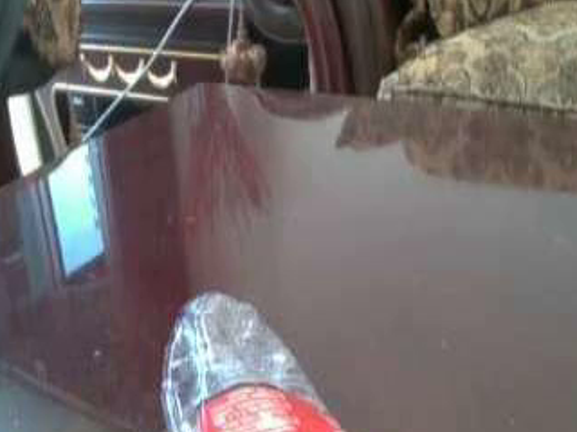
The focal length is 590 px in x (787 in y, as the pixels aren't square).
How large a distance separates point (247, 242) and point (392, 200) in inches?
5.26

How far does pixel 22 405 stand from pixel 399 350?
22.0 cm

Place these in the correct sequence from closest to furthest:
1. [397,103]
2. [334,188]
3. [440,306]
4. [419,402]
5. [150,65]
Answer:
[419,402] → [440,306] → [334,188] → [397,103] → [150,65]

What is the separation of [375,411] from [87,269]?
243 millimetres

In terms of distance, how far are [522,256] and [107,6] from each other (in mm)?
1375

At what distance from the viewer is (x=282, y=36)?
126.1 cm

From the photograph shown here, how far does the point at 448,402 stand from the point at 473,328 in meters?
0.062

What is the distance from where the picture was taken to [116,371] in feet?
1.125

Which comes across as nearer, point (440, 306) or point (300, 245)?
point (440, 306)

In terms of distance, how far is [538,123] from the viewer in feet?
2.118

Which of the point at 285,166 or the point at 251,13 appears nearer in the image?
the point at 285,166

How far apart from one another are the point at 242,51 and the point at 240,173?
78.2 cm

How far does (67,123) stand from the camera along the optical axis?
164.3cm

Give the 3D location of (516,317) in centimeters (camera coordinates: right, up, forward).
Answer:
(14.2, -4.8, 37.0)

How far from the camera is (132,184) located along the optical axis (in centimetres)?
55.9

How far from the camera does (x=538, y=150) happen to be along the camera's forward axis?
59.1cm

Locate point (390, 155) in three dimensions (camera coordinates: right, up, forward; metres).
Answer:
(0.101, 0.044, 0.601)

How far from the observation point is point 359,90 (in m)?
1.203

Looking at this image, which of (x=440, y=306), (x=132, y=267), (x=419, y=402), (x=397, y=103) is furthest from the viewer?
(x=397, y=103)

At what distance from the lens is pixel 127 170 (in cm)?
58.5

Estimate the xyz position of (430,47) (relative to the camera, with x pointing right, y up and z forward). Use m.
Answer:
(0.268, 0.238, 1.158)

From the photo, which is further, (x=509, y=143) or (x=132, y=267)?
(x=509, y=143)

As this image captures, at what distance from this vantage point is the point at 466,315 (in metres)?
0.374
